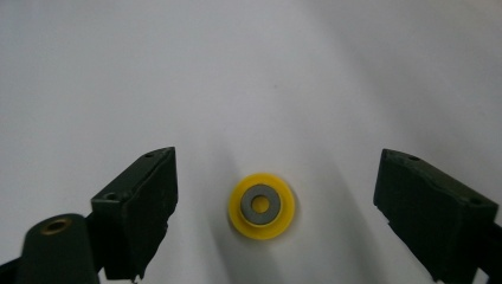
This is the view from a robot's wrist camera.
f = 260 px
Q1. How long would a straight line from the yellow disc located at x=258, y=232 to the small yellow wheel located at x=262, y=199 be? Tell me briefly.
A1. About 1.5 cm apart.

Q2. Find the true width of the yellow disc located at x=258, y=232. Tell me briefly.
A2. I'd say 3.0 cm.

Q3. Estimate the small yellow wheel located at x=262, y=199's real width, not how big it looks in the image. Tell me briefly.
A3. Close to 3.0 cm.

